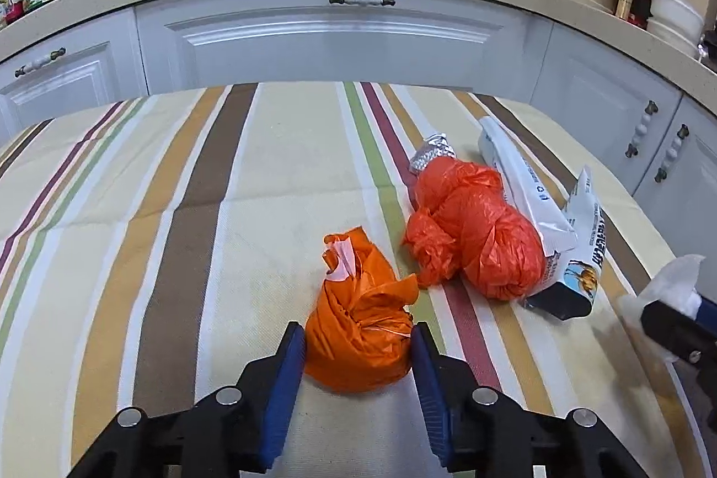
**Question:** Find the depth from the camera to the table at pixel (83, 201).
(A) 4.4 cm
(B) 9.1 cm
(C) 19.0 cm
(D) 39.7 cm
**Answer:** C

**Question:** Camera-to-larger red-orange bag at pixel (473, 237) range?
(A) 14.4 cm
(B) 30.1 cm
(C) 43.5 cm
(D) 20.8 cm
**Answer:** A

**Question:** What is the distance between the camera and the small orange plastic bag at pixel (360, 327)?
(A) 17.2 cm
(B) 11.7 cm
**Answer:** B

